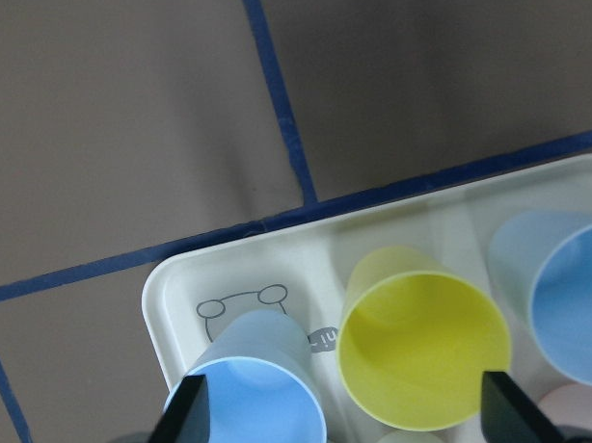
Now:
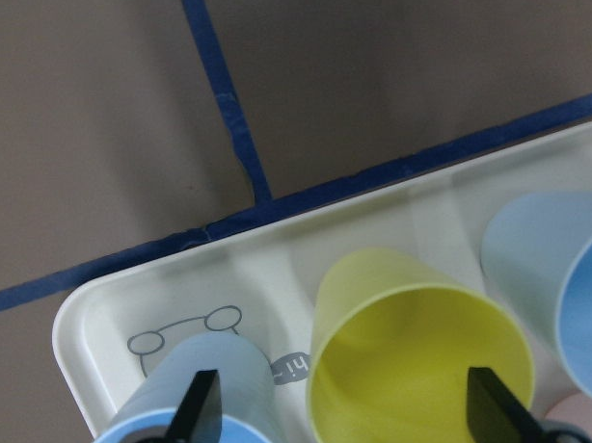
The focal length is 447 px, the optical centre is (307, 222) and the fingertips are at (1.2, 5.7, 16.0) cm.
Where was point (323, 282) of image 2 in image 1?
[354, 271]
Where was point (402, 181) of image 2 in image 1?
[423, 194]
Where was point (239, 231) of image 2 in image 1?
[289, 225]
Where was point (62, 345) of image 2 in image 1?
[148, 305]
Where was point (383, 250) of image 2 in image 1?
[404, 248]
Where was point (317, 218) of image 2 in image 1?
[352, 219]
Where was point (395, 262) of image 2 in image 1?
[410, 257]
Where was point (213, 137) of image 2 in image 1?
[274, 151]
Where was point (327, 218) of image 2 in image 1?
[359, 219]
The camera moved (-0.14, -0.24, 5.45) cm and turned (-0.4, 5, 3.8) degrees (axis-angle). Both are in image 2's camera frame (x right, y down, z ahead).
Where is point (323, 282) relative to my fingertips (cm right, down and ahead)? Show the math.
Match in image 1: (354, 271)
Lens distortion: small
With the camera's turn undone = (354, 271) rotated by (0.4, -5, -3.8) degrees = (318, 266)
Parallax in y = 266 - 282 = -16 px
Pixels from centre = 266 - 222 = 44 px
Depth = (focal length * move down - pixels from centre * move ahead) / parallax = (447 * (-0.24) - 44 * 5.45) / (-16) = (-107.28 - 239.8) / (-16) = -347.08 / (-16) = 21.7 cm
Right of the camera = (x - centre x) * depth / focal length = (323 - 307) * 21.7 / 447 = 0.8 cm
Down from the camera = (y - centre y) * depth / focal length = (282 - 222) * 21.7 / 447 = 2.9 cm
From the fingertips = (right, down, depth) - fingertips = (0.8, 2.9, 21.7) - (1.2, 5.7, 16.0) = (-0.4, -2.8, 5.7) cm
Between the fingers? no
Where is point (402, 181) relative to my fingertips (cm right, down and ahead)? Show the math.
Match in image 1: (423, 194)
Lens distortion: small
With the camera's turn undone = (423, 194) rotated by (0.4, -5, -3.8) degrees = (380, 185)
Parallax in x = 380 - 402 = -22 px
Pixels from centre = 380 - 307 = 73 px
Depth = (focal length * move right - pixels from centre * move ahead) / parallax = (447 * (-0.14) - 73 * 5.45) / (-22) = (-62.58 - 397.85) / (-22) = -460.43 / (-22) = 20.9 cm
Right of the camera = (x - centre x) * depth / focal length = (402 - 307) * 20.9 / 447 = 4.4 cm
Down from the camera = (y - centre y) * depth / focal length = (181 - 222) * 20.9 / 447 = -1.9 cm
From the fingertips = (right, down, depth) - fingertips = (4.4, -1.9, 20.9) - (1.2, 5.7, 16.0) = (3.2, -7.6, 4.9) cm
Between the fingers? no
